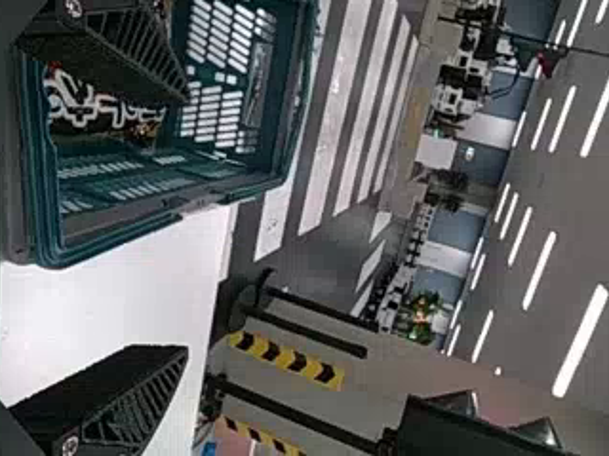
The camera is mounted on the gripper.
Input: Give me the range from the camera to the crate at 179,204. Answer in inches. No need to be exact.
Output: 13 inches
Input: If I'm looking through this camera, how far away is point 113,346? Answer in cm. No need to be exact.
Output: 54 centimetres
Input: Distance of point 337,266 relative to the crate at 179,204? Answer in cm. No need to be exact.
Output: 496 centimetres
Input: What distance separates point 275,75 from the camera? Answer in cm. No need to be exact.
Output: 45 centimetres
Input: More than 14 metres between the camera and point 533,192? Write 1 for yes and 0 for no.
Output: 0
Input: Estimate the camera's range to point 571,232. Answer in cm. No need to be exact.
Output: 496 centimetres
